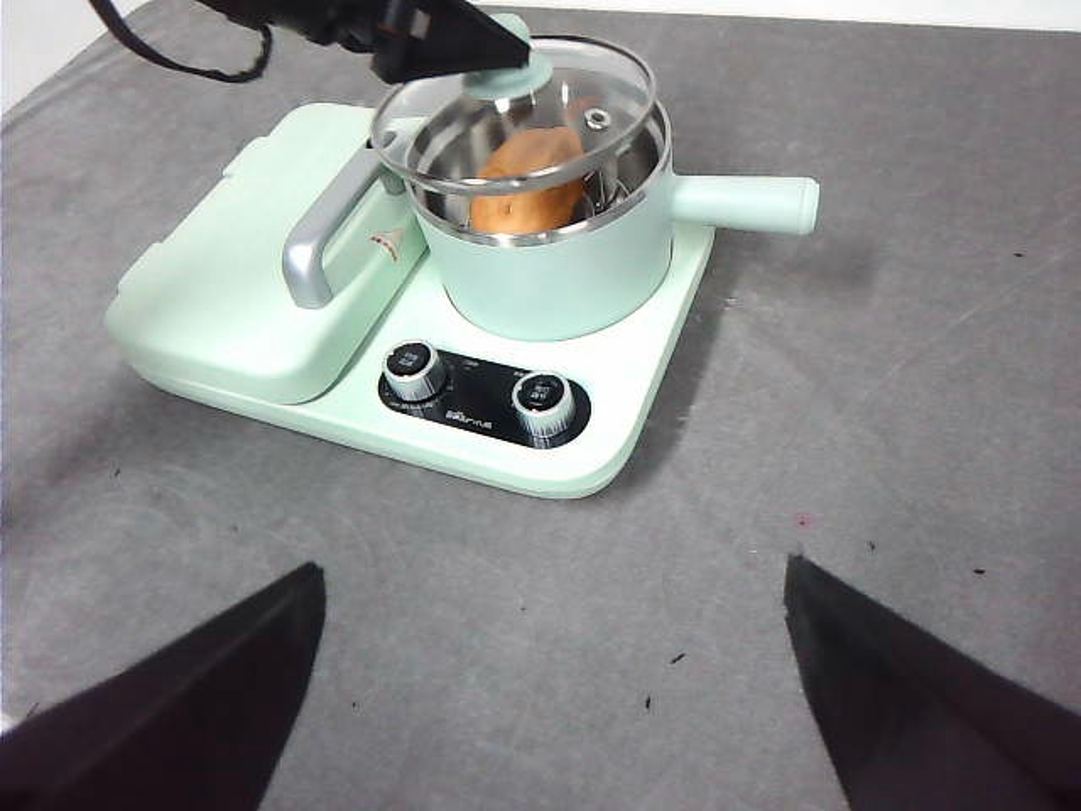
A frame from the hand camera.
Input: Of the lid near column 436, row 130 and the stubby handle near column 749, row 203, which object has the smaller physical size?
Output: the stubby handle
Input: Relative to the orange-brown potato, tell me if the stubby handle is right or left in the image.
Output: right
Input: Answer right or left: where is the lid relative to the stubby handle in the photo?
Output: left
